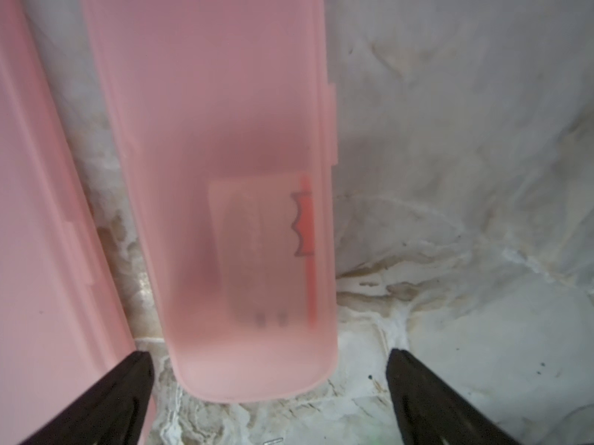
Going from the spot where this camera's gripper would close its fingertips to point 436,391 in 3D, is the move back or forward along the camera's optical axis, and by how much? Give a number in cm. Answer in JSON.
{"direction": "back", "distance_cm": 1.7}

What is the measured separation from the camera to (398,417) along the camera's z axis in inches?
3.80

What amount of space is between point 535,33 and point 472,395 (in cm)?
16.4

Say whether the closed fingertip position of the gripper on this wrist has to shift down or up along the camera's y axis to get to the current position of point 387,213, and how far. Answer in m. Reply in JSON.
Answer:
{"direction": "up", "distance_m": 0.054}

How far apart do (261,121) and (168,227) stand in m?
0.058

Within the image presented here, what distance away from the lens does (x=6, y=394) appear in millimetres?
112

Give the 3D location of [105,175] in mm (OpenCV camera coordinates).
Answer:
(-81, -19, 97)

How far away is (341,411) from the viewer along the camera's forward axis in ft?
0.473

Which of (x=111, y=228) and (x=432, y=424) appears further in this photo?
(x=111, y=228)

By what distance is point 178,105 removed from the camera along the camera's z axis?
3.69 inches

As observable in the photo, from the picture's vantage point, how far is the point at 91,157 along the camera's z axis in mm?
95

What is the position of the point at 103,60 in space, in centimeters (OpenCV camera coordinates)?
(-7.4, -5.7, 8.7)

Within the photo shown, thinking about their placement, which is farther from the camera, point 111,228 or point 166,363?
point 166,363

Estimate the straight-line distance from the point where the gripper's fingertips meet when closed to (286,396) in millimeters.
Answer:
55

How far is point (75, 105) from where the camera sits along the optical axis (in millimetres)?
89

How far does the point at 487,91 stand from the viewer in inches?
4.27

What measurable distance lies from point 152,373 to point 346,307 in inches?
3.52

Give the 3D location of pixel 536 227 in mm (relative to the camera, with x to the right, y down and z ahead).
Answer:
(109, 2, 128)

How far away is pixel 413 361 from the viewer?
92mm

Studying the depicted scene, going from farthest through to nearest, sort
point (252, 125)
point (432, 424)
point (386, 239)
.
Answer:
point (386, 239) > point (252, 125) > point (432, 424)

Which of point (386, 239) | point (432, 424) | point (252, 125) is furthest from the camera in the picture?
point (386, 239)

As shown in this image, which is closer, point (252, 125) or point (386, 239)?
point (252, 125)

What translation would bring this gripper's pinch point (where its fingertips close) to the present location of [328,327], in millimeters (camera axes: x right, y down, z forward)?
(25, -1, 33)

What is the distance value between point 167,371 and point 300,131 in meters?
0.130

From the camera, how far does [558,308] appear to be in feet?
0.465

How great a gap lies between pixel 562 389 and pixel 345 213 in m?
0.162
